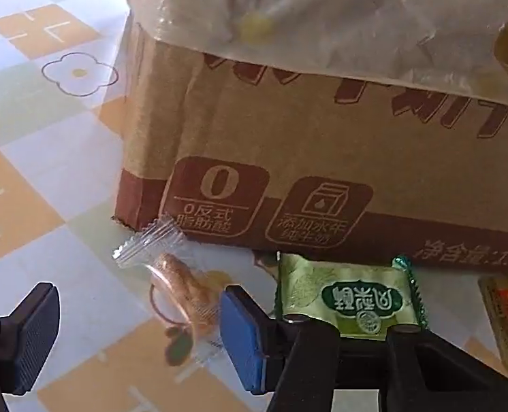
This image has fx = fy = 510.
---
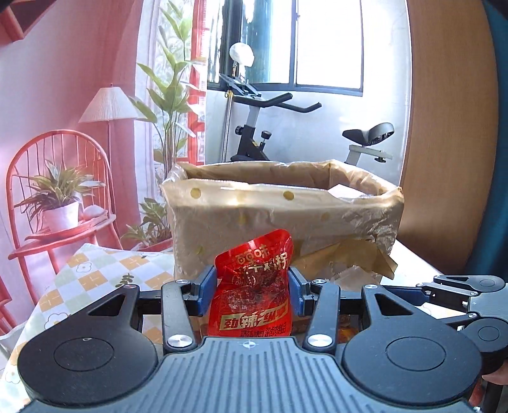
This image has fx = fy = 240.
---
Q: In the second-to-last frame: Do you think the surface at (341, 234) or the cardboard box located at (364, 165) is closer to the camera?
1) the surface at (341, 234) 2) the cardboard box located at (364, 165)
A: 2
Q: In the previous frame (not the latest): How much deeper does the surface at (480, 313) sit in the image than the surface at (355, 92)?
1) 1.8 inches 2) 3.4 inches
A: 2
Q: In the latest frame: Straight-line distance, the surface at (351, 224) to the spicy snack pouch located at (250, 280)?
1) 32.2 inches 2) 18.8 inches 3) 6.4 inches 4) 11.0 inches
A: 3
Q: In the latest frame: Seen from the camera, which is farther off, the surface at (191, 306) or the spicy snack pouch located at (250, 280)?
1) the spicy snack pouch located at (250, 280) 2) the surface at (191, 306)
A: 1
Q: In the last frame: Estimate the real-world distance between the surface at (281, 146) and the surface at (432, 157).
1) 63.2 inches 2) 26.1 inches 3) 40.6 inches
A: 3
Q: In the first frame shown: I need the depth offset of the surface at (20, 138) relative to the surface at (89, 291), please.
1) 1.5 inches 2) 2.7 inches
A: 1
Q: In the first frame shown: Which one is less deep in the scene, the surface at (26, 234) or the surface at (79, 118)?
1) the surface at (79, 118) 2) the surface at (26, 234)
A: 2
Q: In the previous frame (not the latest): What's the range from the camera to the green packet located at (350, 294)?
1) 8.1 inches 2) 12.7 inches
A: 1
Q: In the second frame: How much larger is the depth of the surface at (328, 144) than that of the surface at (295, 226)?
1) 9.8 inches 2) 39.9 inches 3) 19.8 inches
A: 2
